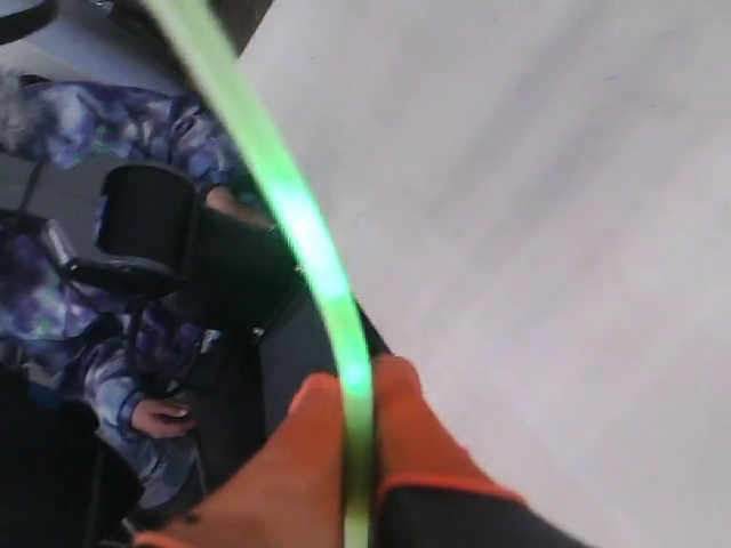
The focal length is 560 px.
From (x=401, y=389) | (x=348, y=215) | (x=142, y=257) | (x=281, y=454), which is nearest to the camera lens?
(x=281, y=454)

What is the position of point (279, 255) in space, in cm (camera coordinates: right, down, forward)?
(-7.3, 0.5, 48.5)

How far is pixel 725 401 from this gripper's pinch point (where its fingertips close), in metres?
0.206

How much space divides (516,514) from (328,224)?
1.525 ft

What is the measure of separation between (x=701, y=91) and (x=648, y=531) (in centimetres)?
22.3

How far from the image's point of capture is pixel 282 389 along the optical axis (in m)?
0.457

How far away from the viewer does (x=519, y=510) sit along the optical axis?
0.219ft

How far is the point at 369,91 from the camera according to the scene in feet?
1.809

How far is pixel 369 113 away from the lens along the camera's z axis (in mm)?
537

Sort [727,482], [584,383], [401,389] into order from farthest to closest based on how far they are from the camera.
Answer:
[584,383] > [727,482] > [401,389]

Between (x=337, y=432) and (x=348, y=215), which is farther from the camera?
(x=348, y=215)

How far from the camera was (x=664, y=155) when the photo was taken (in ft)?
1.010

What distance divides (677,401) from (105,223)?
0.362 metres

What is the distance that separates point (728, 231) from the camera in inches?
10.66

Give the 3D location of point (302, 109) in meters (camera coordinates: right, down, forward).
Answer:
(-0.071, -0.161, 0.647)

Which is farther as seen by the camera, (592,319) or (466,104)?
(466,104)

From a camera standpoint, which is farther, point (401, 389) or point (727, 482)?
point (727, 482)

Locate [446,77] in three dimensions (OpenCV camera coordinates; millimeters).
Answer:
(68, -144, 472)

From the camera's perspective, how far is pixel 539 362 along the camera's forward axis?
31.9cm

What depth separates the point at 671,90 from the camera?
319mm

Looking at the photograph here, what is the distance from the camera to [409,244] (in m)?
0.432

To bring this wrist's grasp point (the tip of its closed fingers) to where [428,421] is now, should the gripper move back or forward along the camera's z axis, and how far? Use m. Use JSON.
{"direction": "back", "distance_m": 0.031}

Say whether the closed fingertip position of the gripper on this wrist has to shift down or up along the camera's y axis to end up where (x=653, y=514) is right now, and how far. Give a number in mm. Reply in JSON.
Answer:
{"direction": "down", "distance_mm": 86}

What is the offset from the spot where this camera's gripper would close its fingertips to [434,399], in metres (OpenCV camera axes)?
(0.046, 0.065, 0.243)

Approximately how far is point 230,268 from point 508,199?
222mm

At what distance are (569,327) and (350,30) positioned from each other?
1.457ft

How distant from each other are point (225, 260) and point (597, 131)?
11.17 inches
